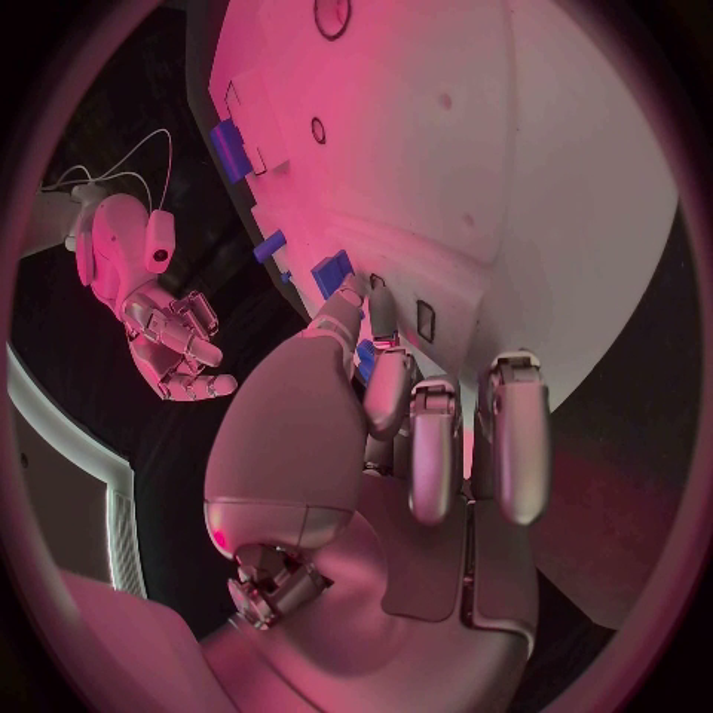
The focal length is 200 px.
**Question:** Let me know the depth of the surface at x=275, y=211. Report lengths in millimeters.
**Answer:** Roughly 198 millimeters

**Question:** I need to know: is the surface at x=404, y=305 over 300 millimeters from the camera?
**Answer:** No

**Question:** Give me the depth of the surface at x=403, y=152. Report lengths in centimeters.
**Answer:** Roughly 6 centimeters

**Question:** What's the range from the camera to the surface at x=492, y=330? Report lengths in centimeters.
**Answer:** Roughly 8 centimeters

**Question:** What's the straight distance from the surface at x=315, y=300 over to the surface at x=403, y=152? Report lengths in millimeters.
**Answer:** Roughly 230 millimeters

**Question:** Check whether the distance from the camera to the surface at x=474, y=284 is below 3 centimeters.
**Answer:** No

